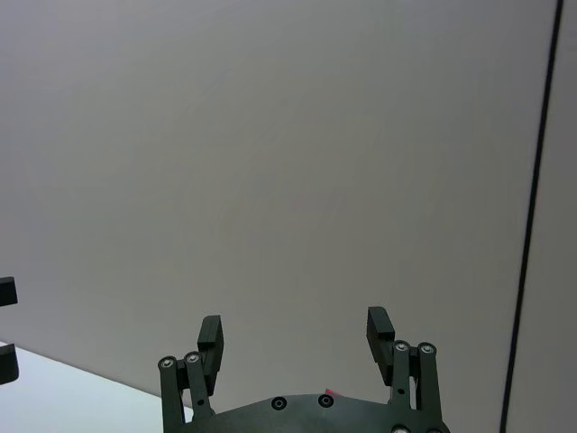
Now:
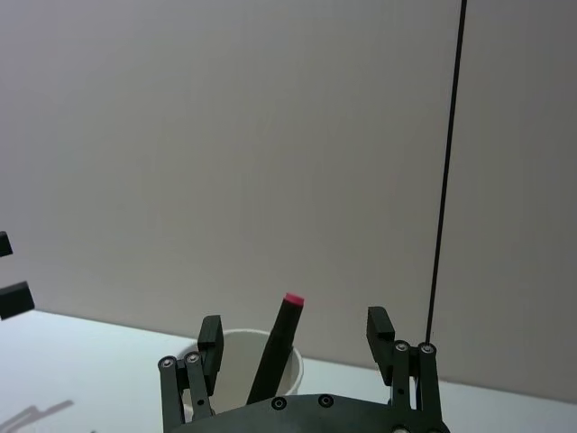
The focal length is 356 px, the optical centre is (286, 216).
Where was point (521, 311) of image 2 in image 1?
out of view
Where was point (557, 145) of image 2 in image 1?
out of view
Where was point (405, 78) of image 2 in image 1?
[481, 136]
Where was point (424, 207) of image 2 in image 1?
[501, 289]
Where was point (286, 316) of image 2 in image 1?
hidden
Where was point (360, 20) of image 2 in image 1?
[430, 72]
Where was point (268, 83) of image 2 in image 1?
[321, 134]
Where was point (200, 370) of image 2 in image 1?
on the gripper
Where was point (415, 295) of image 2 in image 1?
[486, 398]
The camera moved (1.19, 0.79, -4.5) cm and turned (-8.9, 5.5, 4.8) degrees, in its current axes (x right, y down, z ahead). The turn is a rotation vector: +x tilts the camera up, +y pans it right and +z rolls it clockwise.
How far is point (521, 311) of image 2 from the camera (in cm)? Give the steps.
Match in image 1: out of view, so can't triangulate
Depth ≈ 34.9 cm
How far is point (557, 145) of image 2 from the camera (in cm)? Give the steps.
Match in image 1: out of view, so can't triangulate
Depth ≈ 30.7 cm
